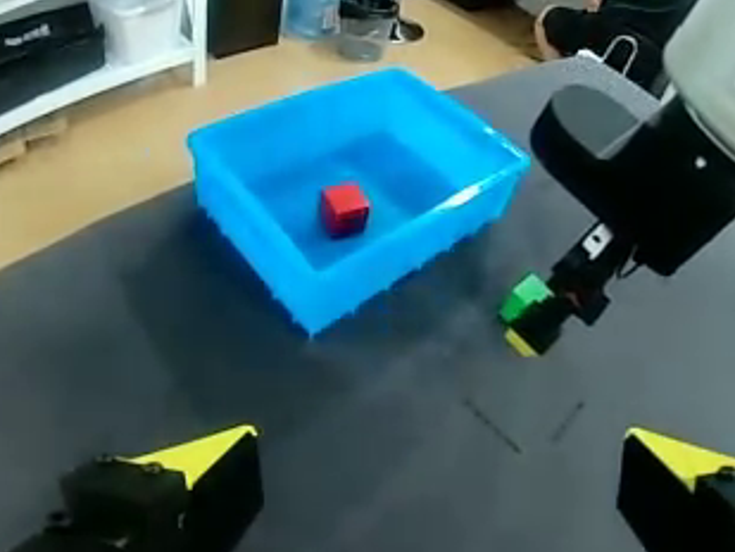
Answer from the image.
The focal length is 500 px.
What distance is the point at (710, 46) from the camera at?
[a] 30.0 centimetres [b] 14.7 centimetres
b
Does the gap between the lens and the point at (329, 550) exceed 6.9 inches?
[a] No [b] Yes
b
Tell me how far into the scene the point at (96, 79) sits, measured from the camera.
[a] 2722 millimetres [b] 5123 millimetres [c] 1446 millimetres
c
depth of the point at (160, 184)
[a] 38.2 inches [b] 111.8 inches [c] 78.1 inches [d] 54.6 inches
d
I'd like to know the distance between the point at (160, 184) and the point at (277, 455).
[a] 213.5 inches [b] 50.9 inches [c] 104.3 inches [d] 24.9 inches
b
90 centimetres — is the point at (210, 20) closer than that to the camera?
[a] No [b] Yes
a
